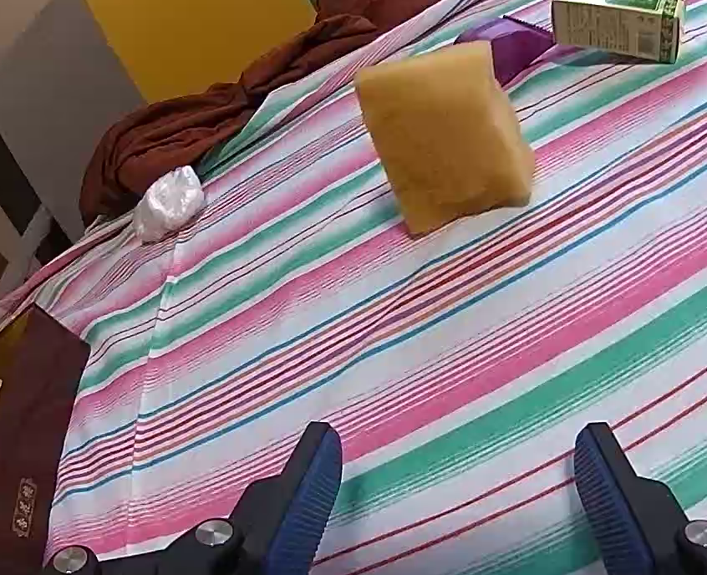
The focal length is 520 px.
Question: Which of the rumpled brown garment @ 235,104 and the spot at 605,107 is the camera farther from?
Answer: The rumpled brown garment @ 235,104.

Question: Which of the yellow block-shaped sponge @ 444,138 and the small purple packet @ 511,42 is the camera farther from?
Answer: The small purple packet.

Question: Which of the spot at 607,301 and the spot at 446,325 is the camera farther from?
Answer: The spot at 446,325.

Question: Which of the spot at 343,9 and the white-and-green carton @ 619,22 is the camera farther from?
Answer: The spot at 343,9.

